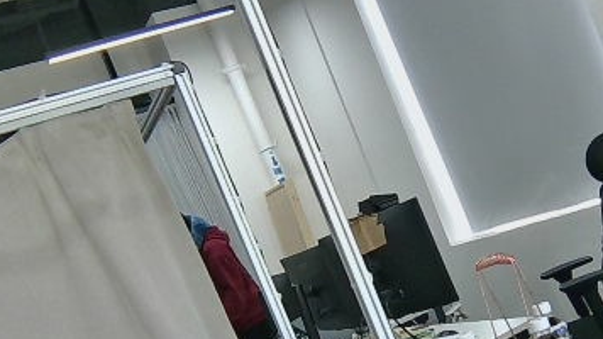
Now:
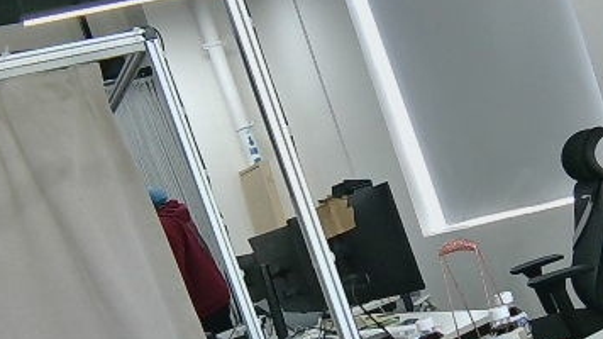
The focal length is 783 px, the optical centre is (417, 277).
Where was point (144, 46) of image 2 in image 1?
[173, 80]
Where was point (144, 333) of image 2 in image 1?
out of view
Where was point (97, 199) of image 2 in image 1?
[136, 232]
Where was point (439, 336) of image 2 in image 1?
out of view
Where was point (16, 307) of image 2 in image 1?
out of view
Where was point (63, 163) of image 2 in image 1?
[102, 199]
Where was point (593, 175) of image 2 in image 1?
out of view
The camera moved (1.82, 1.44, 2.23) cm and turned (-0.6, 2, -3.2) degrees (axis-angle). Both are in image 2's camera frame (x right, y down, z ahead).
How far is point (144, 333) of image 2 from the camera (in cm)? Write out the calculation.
Match in image 1: out of view, so can't triangulate
Depth ~ 186.5 cm
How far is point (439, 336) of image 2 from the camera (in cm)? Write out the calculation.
Match in image 1: out of view, so can't triangulate
Depth ~ 130.9 cm
